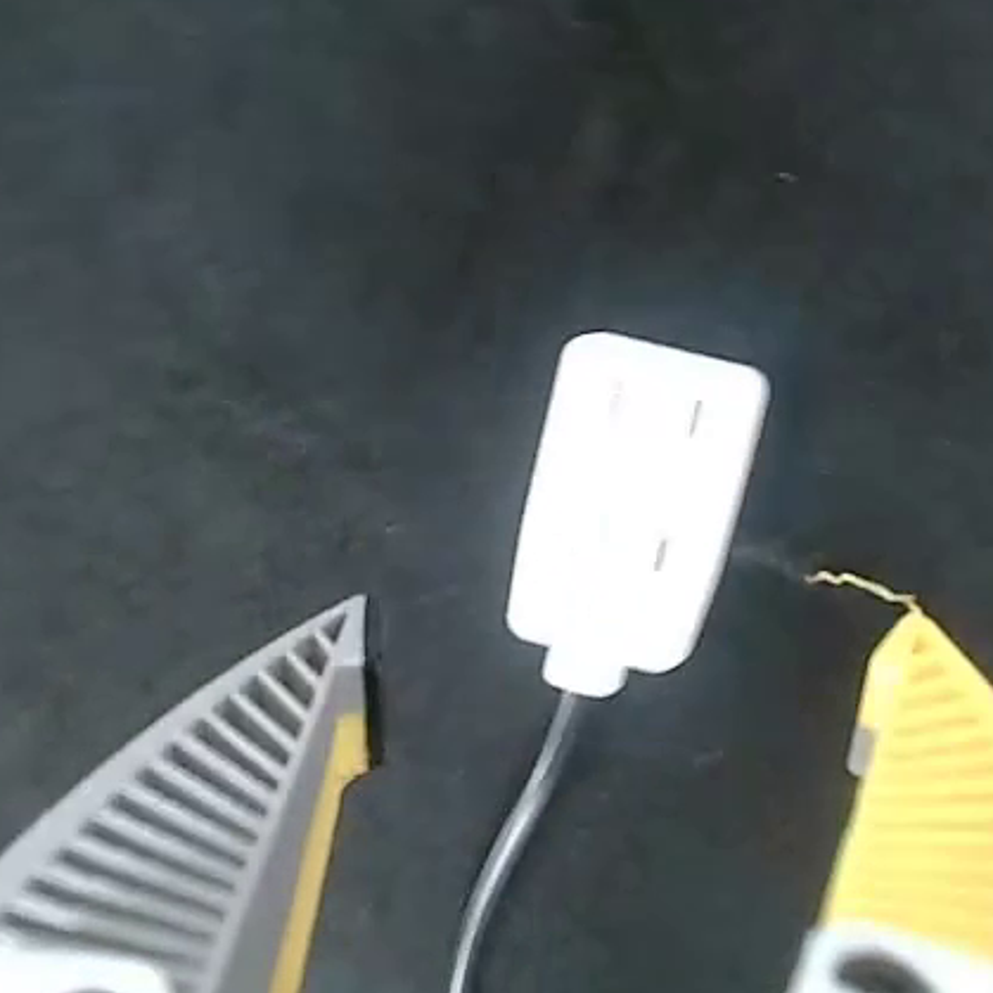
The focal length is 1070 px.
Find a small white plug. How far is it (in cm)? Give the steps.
Pixel: (650, 434)
Opposite edges: (586, 695), (671, 350)
Size in the image = sqrt((671 - 586)**2 + (695 - 350)**2) = 355 px
Actual size ~ 5.7 cm
Distance from the camera = focal length * actual size / size in the image = 1070 * 5.7 / 355 = 17.2 cm
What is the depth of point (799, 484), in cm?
18.9
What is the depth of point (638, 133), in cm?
18.9
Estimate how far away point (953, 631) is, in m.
0.187
